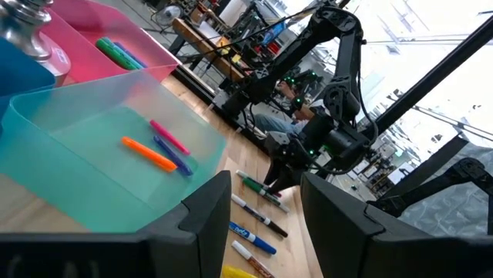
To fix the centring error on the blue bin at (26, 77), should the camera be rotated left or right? left
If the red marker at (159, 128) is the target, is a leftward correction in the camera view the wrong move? no
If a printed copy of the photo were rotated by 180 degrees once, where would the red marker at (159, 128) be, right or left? right
